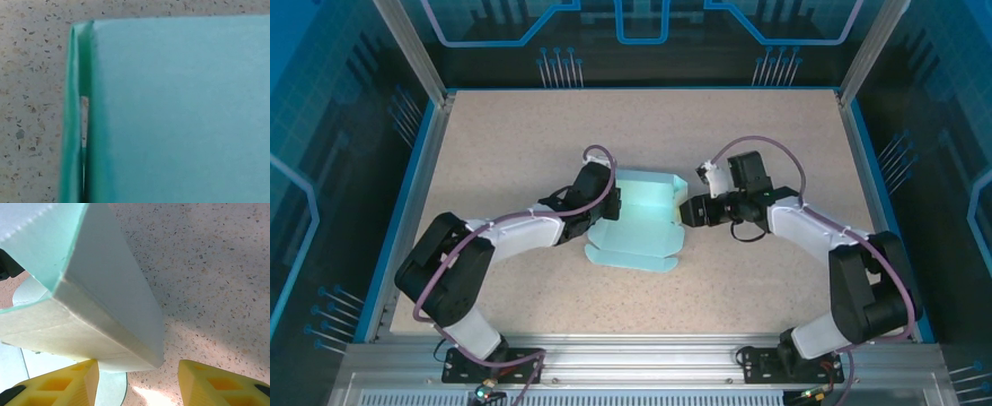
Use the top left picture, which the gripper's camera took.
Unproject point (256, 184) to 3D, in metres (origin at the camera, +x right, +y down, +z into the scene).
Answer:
(0.025, 0.018, 0.076)

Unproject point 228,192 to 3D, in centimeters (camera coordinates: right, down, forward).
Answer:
(1.9, 1.9, 7.4)

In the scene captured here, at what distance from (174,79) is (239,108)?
0.69 inches

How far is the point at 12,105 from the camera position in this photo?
0.563 ft

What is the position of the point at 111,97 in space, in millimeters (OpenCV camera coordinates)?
(-6, -1, 86)

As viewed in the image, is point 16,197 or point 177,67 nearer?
point 177,67

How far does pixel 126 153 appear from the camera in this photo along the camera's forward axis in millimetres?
76

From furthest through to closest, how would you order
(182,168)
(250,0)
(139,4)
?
(250,0) > (139,4) > (182,168)

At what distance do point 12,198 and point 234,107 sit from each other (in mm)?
114

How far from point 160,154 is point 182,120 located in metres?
0.012

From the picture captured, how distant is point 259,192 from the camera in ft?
0.246

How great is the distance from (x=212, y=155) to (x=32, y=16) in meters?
0.150

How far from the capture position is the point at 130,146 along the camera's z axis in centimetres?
7.7

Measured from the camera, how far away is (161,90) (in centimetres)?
9.0

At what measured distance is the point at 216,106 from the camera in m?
0.089

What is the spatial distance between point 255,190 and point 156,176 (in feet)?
0.068

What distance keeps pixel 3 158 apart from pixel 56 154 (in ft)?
0.086

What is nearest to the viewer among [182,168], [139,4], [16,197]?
[182,168]

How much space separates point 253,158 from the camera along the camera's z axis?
8.1 cm

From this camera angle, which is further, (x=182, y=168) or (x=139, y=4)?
(x=139, y=4)

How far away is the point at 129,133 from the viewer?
80mm

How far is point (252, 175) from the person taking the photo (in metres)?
0.077
